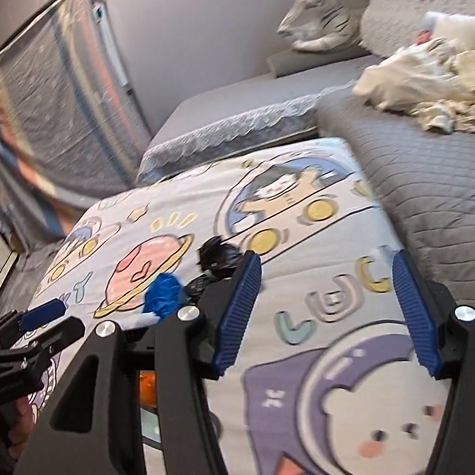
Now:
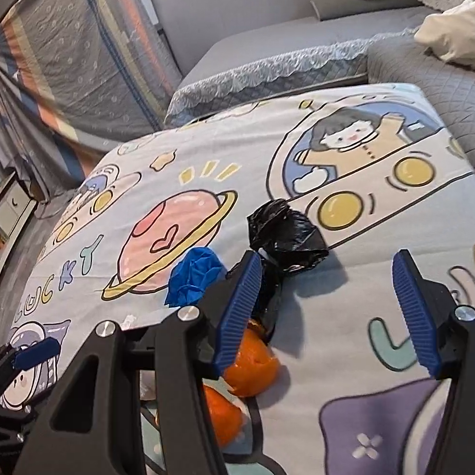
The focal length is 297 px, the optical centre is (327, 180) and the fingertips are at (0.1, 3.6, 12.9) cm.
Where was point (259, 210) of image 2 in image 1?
[204, 244]
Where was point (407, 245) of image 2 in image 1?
[308, 262]
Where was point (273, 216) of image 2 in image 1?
[210, 246]
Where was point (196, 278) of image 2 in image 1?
[163, 292]
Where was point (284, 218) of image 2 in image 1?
[217, 247]
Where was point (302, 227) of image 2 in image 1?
[231, 253]
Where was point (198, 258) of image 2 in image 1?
[164, 279]
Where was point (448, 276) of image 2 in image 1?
[332, 282]
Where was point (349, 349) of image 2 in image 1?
[262, 333]
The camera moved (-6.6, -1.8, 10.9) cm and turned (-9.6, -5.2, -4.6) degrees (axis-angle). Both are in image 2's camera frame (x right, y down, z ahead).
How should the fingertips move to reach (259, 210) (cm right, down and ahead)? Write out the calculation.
Same point in image 1: (204, 244)
Lens distortion: too large to triangulate
Depth ~ 26.6 cm
Right of the camera ~ -6.3 cm
Down from the camera ~ 2.8 cm
Offset = (right, down, depth) - fingertips = (-6.3, 2.8, 26.6) - (0.1, 3.6, 12.9) = (-6.4, -0.8, 13.7) cm
Would the fingertips close on that exact spot? no
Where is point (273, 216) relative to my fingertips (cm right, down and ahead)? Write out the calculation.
Same point in image 1: (210, 246)
Lens distortion: too large to triangulate
Depth ~ 24.5 cm
Right of the camera = (x - centre x) * depth / focal length = (273 - 327) * 24.5 / 297 = -4.5 cm
Down from the camera = (y - centre y) * depth / focal length = (216 - 180) * 24.5 / 297 = 3.0 cm
Offset = (right, down, depth) - fingertips = (-4.5, 3.0, 24.5) - (0.1, 3.6, 12.9) = (-4.6, -0.6, 11.6) cm
Would the fingertips close on that exact spot? no
